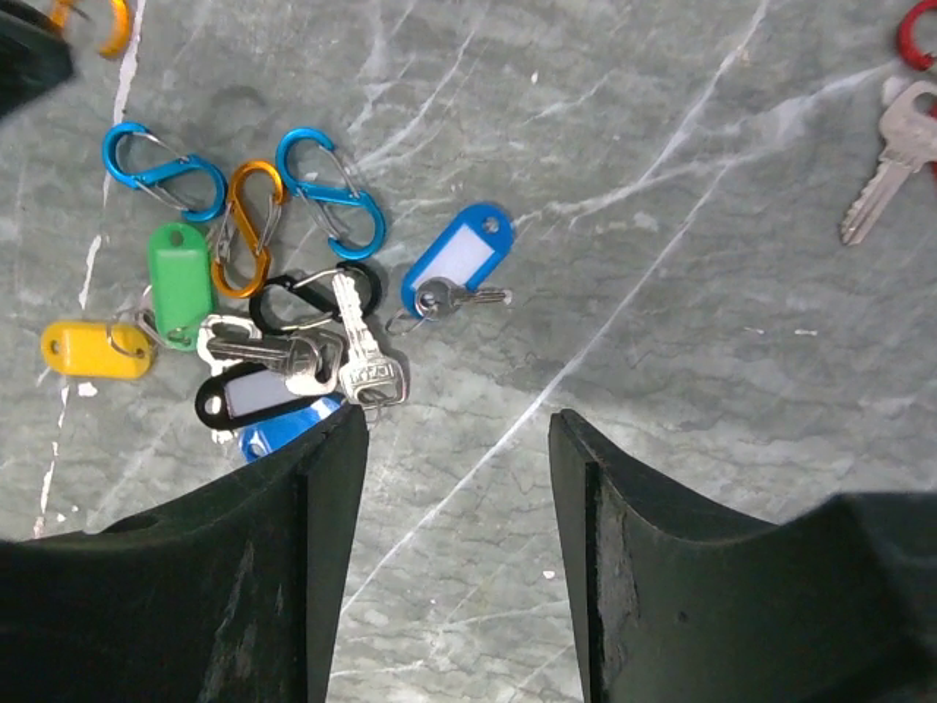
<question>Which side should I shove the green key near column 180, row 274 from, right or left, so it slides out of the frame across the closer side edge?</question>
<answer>right</answer>
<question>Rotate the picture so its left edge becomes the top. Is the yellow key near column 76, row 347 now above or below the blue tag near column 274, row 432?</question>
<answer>above</answer>
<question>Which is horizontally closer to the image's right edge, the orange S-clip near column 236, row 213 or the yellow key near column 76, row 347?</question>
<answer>the orange S-clip</answer>
